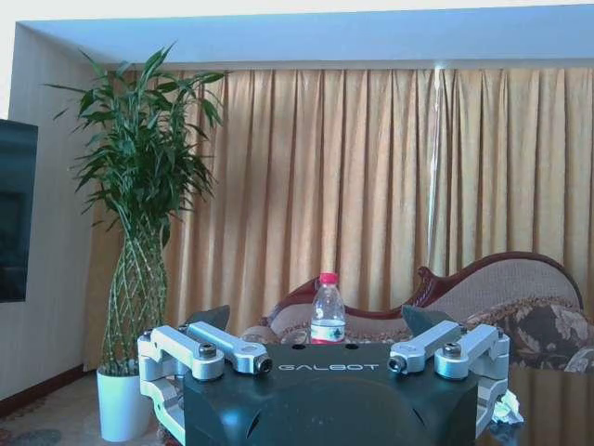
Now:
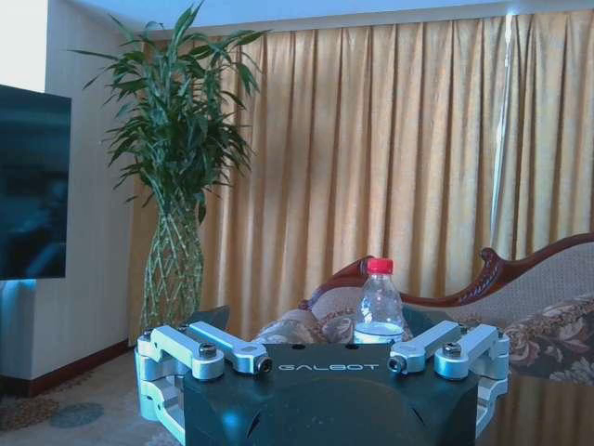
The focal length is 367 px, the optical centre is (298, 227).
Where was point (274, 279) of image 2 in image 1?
[234, 299]
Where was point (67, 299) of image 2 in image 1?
[22, 324]
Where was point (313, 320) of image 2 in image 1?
[272, 334]
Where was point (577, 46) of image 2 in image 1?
[490, 98]
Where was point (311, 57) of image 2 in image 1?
[269, 94]
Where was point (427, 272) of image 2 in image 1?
[374, 289]
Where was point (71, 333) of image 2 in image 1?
[24, 358]
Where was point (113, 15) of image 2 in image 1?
[80, 47]
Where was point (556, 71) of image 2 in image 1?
[475, 116]
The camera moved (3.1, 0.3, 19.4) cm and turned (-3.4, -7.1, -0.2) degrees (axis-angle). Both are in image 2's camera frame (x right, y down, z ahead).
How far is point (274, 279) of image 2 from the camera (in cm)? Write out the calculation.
Same point in image 1: (234, 299)
Lens distortion: small
With the camera's turn undone = (234, 299) rotated by (3.4, 7.1, 0.2) degrees = (280, 276)
Shift in x = 280 - 274 = 6 px, too small to triangulate
Depth by eye ~ 257.6 cm
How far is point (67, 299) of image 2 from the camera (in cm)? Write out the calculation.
Same point in image 1: (22, 324)
Lens distortion: small
With the camera's turn undone = (22, 324) rotated by (3.4, 7.1, 0.2) degrees = (90, 294)
Shift in x = 90 - 67 = 23 px
Pixels from centre = 90 - 298 = -208 px
Depth = (focal length * move right - pixels from centre * move ahead) / shift = (367 * 3.1 - (-208) * 19.4) / 23 = (1137.7 - (-4035.2)) / 23 = 5172.9 / 23 = 224.9 cm
